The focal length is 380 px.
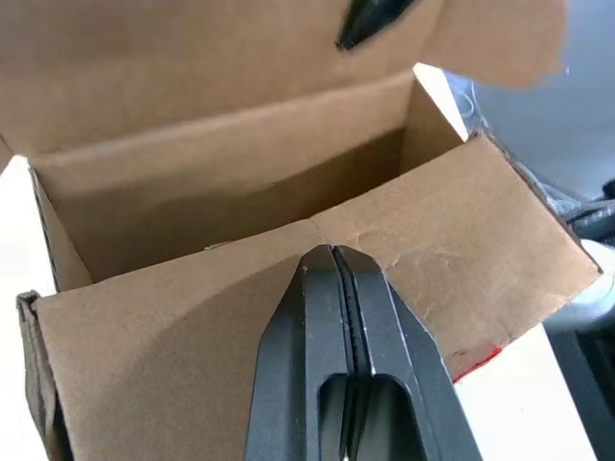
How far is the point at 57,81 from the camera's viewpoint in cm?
11.7

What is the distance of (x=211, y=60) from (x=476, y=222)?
0.352 ft

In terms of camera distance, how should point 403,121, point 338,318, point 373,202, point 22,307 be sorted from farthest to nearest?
1. point 403,121
2. point 373,202
3. point 22,307
4. point 338,318

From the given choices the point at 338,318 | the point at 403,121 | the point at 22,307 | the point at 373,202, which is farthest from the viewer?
the point at 403,121

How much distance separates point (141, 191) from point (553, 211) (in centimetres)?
15.8

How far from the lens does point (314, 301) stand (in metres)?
0.070

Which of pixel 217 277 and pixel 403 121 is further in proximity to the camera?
pixel 403 121

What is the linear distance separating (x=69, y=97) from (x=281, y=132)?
8.1 cm

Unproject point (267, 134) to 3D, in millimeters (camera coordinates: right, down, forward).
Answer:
(-17, -43, 167)

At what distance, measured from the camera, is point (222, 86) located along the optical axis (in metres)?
0.145

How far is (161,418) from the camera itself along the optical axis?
82mm

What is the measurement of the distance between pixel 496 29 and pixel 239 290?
139 millimetres

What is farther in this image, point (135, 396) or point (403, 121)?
point (403, 121)

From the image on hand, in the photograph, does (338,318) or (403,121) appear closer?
(338,318)

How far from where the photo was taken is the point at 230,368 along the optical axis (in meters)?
0.090

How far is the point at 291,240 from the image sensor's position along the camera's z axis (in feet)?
0.382

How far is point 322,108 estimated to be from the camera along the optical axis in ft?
0.559

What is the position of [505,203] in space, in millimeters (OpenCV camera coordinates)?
(69, -10, 130)

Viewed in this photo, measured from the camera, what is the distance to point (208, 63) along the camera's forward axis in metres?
0.135

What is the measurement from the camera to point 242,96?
0.151 m

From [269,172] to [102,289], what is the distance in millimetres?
106

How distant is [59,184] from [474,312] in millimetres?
149

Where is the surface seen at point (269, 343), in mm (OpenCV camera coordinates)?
(-6, 19, 65)
